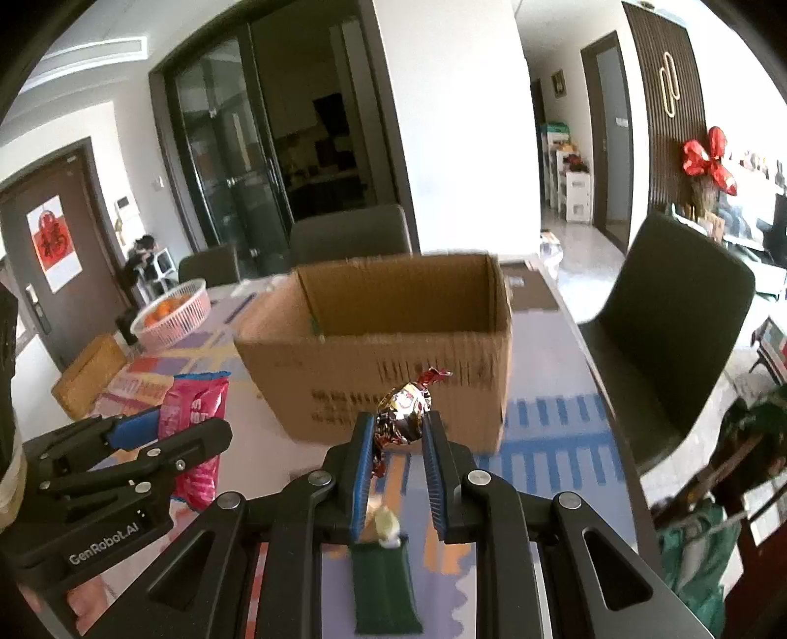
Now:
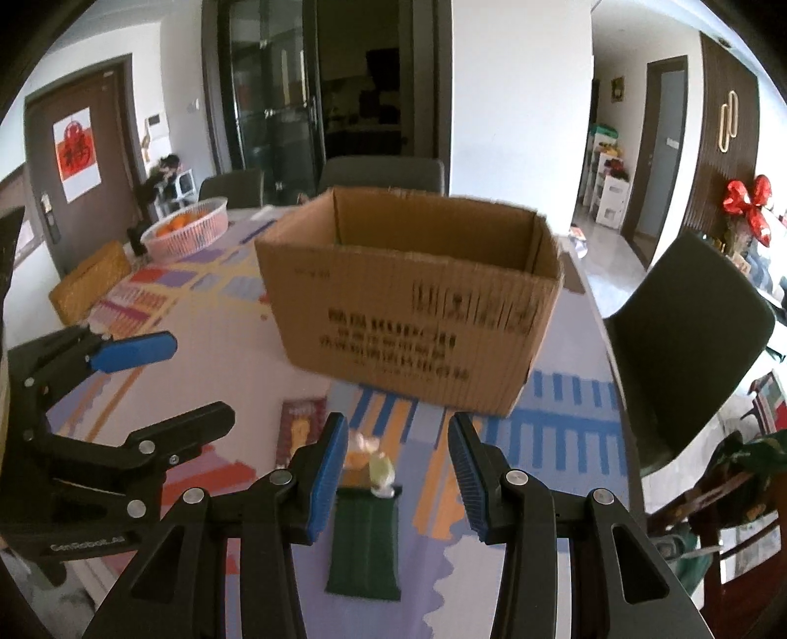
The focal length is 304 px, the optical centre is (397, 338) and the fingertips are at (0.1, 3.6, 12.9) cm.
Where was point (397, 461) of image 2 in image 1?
[400, 511]
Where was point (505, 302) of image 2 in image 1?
[461, 363]
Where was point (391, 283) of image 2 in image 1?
[358, 364]
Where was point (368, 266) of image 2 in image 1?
[335, 354]
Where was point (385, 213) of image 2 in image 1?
[350, 285]
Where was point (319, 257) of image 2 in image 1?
[291, 351]
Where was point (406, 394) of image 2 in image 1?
[398, 450]
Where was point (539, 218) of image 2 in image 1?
[492, 259]
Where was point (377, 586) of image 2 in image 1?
[400, 622]
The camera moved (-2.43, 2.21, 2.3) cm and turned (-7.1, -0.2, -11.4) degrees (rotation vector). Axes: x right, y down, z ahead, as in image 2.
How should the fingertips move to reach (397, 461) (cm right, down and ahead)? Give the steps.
Match in image 1: (400, 511)
Lens distortion: too large to triangulate
Depth ≈ 24.0 cm
Right of the camera ≈ -0.1 cm
Down from the camera ≈ 10.3 cm
From the fingertips = (right, down, depth) − fingertips = (-0.1, 10.3, 24.0) − (0.1, 3.6, 12.9) = (-0.2, 6.7, 11.1) cm
Would closing now pinch that exact spot? no
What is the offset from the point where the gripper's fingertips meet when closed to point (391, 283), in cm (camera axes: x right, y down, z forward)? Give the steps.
Match in image 1: (358, 364)
Lens distortion: small
Corrected for the turn = (358, 364) rotated by (7.1, 0.2, 11.4) degrees = (358, 318)
Disparity in y = 318 − 283 = 35 px
Pixels from centre = 318 − 338 = -20 px
Depth = (focal length × move down − pixels from centre × move ahead) ÷ disparity = (304 × 2.21 − (-20) × 2.3) ÷ 35 = (671.84 − (-46)) ÷ 35 = 717.84 ÷ 35 = 20.5 cm
Right of the camera = (x − centre x) × depth ÷ focal length = (391 − 397) × 20.5 ÷ 304 = -0.4 cm
Down from the camera = (y − centre y) × depth ÷ focal length = (283 − 338) × 20.5 ÷ 304 = -3.7 cm
From the fingertips = (right, down, depth) − fingertips = (-0.4, -3.7, 20.5) − (0.1, 3.6, 12.9) = (-0.5, -7.3, 7.6) cm
Would closing now pinch that exact spot? no
